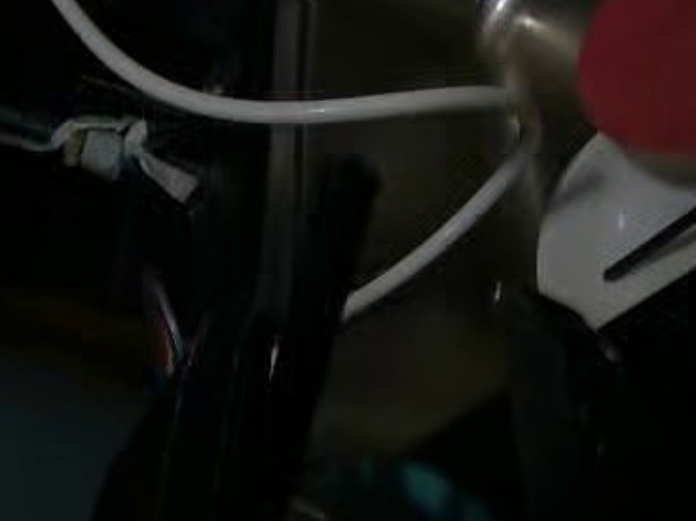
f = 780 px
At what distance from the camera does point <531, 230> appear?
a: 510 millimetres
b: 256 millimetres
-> a
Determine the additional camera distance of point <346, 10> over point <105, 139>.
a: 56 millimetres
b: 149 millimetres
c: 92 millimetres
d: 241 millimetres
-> c
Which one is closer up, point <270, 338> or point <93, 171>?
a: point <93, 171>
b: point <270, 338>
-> b
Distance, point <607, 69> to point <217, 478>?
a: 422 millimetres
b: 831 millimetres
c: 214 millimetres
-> a
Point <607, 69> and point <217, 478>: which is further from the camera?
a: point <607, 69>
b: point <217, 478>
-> a
